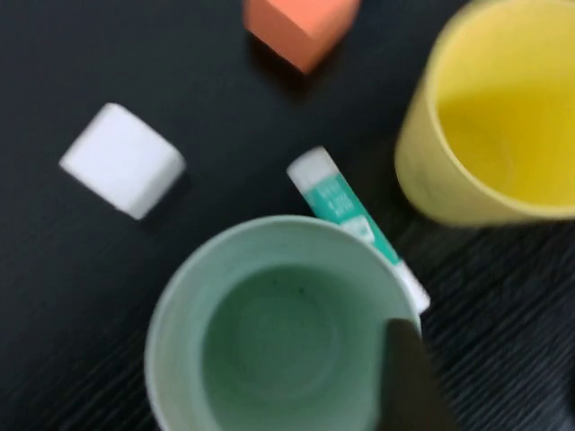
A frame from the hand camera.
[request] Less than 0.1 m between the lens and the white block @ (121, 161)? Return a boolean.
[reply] false
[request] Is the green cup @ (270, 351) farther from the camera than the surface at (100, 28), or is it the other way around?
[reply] surface at (100, 28)
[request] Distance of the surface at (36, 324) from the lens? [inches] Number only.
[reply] 9.6
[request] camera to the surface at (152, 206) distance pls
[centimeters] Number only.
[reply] 25.9
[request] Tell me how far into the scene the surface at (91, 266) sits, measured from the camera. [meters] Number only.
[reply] 0.252
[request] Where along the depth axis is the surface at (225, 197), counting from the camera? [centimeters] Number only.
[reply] 26.2
